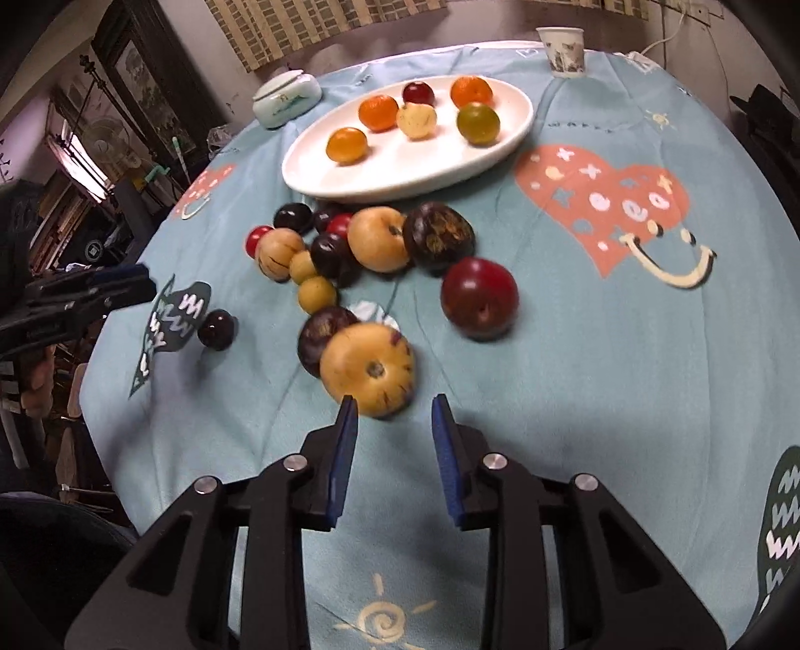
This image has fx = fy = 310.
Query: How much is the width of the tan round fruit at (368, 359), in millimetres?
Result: Approximately 44 millimetres.
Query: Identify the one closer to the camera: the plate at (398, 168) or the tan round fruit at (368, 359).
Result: The closer one is the tan round fruit.
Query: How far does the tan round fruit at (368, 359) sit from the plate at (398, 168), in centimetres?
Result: ~18.9 centimetres
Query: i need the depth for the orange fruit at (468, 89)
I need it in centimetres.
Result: 23.5 centimetres.
